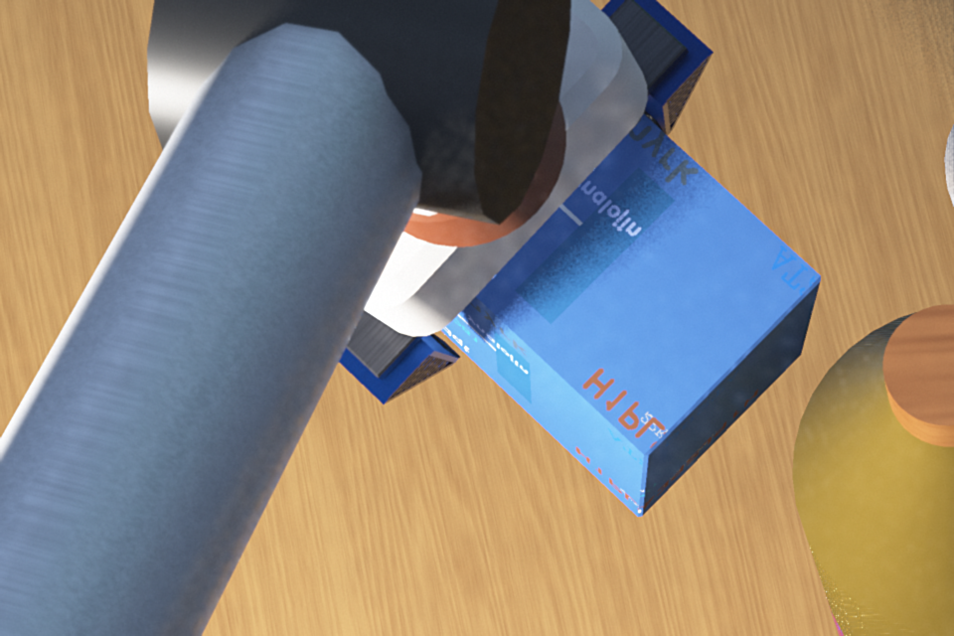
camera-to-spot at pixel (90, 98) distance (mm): 1224
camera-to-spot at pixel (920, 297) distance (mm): 1142
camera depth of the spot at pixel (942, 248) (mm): 1146
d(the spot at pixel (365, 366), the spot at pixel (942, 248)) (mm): 374
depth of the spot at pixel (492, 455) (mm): 1150
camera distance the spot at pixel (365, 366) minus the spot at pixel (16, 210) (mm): -394
